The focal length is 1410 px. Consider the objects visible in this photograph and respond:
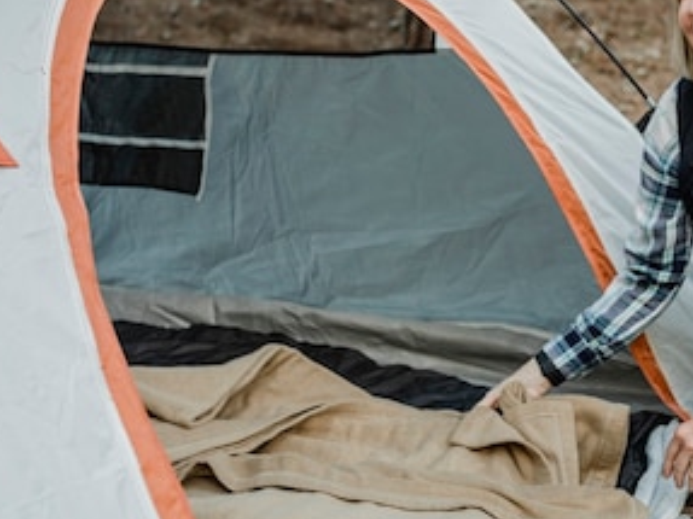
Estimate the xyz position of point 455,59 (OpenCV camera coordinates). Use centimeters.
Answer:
(27, -50, 348)

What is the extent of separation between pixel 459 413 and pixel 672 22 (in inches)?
36.1

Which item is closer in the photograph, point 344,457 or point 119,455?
point 119,455

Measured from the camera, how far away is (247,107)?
12.3 ft

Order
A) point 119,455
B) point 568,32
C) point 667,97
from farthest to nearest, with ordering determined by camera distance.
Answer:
point 568,32
point 667,97
point 119,455

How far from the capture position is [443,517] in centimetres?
236

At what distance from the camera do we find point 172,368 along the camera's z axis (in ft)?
10.3

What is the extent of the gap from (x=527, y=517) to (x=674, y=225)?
1.92 feet

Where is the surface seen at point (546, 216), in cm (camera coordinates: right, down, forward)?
(49, -11, 346)

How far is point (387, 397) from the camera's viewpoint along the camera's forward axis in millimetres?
3080

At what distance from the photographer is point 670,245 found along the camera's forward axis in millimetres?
2513

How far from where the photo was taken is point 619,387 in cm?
302

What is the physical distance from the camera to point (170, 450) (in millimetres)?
2648

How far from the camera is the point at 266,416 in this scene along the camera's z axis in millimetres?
2848

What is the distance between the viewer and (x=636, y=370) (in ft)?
9.99

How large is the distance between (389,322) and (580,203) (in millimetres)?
770

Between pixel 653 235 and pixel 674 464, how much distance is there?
0.46 m

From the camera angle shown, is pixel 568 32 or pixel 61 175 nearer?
pixel 61 175

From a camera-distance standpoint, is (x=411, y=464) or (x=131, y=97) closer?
(x=411, y=464)

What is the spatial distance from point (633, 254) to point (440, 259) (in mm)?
1055

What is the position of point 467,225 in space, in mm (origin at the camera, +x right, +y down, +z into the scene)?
(306, -85, 3563)

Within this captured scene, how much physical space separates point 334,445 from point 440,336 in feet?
2.24

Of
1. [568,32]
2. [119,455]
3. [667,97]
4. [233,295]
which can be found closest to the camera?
[119,455]
